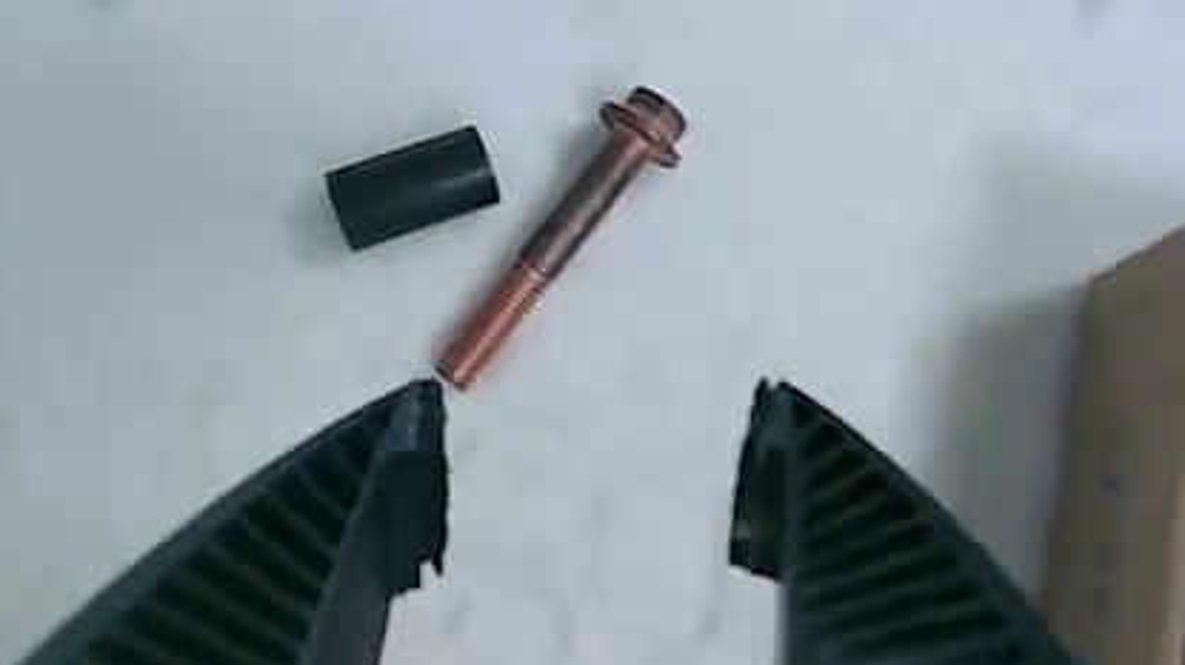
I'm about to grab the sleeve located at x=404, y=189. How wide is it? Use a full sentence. Edge to edge, the sleeve located at x=404, y=189 spans 0.017 meters.
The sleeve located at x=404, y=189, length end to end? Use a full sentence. The overall length of the sleeve located at x=404, y=189 works out to 0.034 meters.
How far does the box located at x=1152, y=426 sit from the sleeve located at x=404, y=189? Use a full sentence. The segment joining the sleeve located at x=404, y=189 and the box located at x=1152, y=426 has a length of 0.148 meters.
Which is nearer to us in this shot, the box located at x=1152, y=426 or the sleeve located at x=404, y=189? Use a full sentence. Of the box located at x=1152, y=426 and the sleeve located at x=404, y=189, the camera is closer to the box.
